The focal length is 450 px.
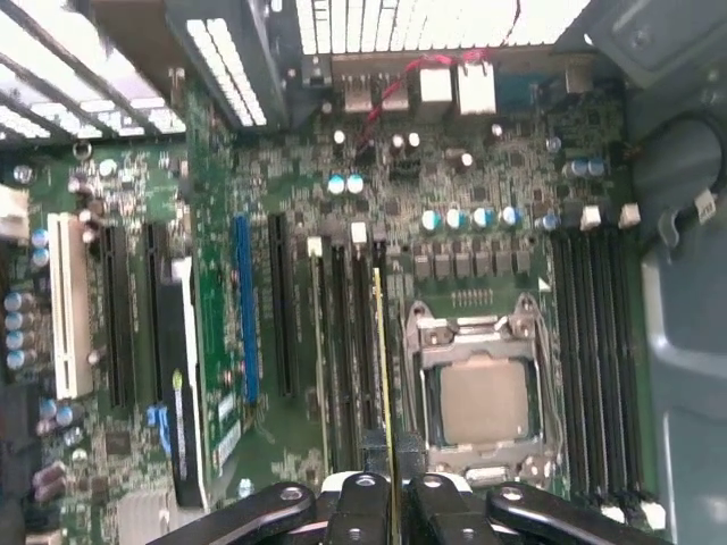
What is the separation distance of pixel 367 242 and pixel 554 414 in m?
0.129

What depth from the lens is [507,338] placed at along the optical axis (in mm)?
228

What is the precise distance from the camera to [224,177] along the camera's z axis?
196 mm

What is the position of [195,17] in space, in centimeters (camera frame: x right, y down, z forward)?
(-4.8, -7.7, 13.0)

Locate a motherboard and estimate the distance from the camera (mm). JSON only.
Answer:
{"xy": [294, 194], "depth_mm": 229}

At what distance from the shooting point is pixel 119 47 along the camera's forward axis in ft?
0.464

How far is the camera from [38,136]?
21.2 cm

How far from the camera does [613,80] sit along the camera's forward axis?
237 millimetres

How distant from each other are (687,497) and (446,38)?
243mm

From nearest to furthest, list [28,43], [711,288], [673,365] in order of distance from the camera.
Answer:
[28,43], [711,288], [673,365]

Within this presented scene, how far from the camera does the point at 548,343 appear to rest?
0.762ft

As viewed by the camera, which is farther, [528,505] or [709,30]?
[709,30]

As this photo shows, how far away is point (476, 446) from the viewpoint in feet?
0.734

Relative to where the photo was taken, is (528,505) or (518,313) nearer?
(528,505)

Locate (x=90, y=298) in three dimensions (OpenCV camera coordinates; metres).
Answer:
(-0.134, 0.009, 0.221)

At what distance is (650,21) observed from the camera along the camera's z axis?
16.4 centimetres

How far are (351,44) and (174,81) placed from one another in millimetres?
75

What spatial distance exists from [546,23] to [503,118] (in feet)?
0.186
